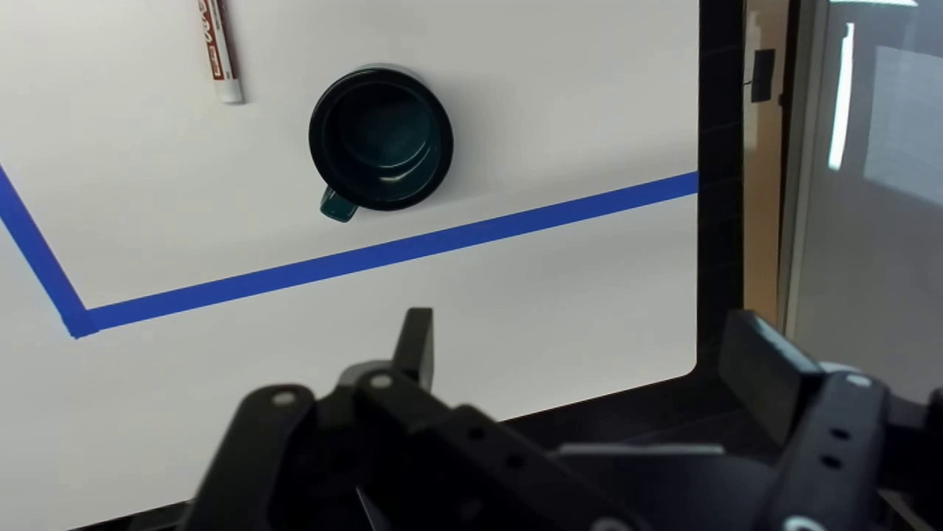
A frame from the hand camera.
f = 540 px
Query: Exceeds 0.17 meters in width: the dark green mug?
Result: No
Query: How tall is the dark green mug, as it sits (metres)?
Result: 0.089 meters
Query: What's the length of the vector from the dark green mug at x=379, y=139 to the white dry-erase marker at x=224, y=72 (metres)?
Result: 0.129 meters
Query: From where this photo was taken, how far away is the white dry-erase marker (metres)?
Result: 0.423 meters
